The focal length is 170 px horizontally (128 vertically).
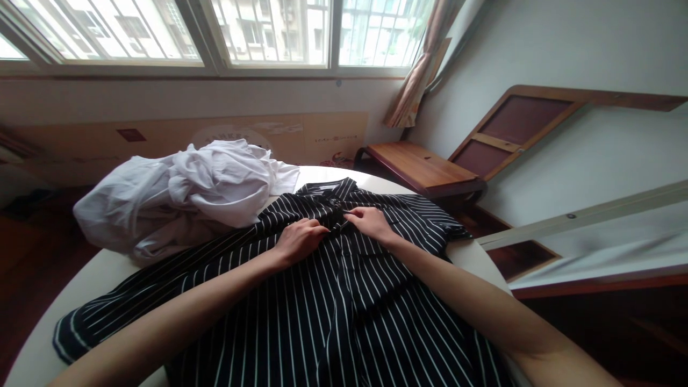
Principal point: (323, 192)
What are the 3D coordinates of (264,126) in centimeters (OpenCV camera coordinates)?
(-41.9, -62.2, 119.8)

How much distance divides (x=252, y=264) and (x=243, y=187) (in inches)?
7.30

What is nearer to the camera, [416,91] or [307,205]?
[307,205]

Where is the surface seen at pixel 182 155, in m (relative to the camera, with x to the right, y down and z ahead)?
(-0.310, -0.111, 0.372)

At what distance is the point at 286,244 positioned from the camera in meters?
0.313

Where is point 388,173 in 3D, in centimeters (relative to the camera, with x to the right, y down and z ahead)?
(42.9, -17.6, 113.6)

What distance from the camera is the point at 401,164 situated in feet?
3.764

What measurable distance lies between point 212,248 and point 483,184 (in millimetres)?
1446

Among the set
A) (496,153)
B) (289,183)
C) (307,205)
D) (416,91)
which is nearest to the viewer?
(307,205)

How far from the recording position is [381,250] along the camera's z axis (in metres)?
0.351

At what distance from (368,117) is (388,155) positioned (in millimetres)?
519

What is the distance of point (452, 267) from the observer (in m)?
0.249

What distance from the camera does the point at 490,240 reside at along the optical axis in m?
0.709

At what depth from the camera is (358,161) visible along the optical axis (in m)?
1.519

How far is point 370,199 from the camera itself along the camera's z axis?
46.9 cm

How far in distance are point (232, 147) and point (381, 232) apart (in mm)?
423

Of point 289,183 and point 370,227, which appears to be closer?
point 370,227

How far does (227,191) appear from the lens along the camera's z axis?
1.097 ft

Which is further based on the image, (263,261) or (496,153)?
(496,153)

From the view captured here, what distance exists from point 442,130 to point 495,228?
3.327 feet

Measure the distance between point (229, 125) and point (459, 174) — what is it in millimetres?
1538

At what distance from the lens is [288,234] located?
0.328m

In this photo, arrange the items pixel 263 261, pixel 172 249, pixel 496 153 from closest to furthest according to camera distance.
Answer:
pixel 263 261 → pixel 172 249 → pixel 496 153
